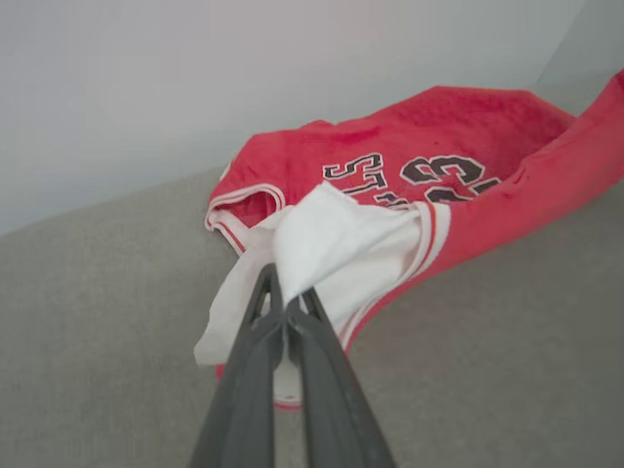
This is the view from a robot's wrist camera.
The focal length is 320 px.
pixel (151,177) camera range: 43.9 centimeters.
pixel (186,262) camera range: 28.0 centimeters.
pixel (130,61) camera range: 31.3 centimeters.
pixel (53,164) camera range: 36.8 centimeters.
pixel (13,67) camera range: 27.4 centimeters.
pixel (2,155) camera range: 33.4 centimeters.
